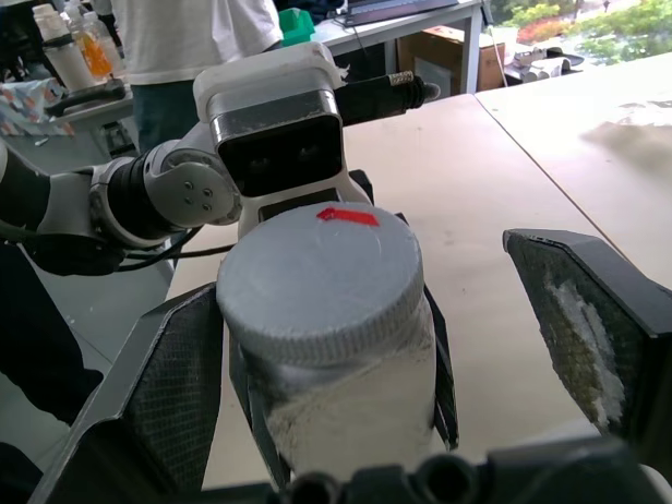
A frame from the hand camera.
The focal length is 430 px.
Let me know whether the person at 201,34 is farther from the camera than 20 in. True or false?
true
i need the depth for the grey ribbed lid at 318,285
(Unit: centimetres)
Approximately 8.9 cm.
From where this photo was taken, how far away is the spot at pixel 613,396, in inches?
Maybe 2.6 in.
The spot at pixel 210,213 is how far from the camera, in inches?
About 10.1 in.
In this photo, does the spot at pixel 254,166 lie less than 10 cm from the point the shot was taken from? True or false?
false
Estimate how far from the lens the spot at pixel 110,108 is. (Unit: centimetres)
103.9 cm from the camera.
